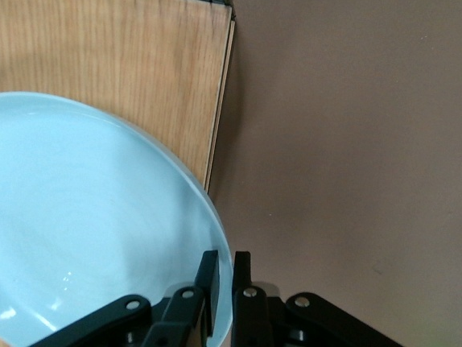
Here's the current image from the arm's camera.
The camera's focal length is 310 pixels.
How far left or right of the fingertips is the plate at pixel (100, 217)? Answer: Left: 7.1 cm
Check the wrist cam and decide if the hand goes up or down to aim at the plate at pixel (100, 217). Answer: Up
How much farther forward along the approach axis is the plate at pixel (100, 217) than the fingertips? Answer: 1.4 cm
